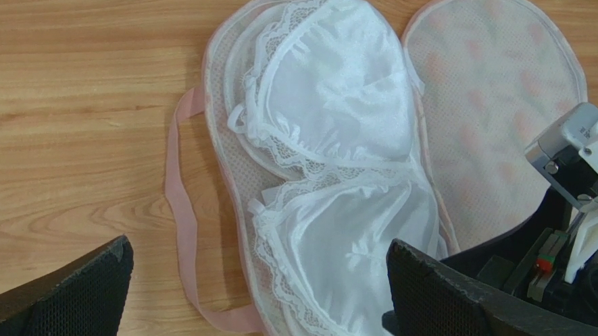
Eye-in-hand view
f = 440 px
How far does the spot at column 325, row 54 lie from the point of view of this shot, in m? 0.352 m.
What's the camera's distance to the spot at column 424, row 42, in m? 0.424 m.
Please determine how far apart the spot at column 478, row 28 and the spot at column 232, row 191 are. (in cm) 29.5 cm.
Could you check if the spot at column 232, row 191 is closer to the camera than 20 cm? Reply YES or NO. NO.
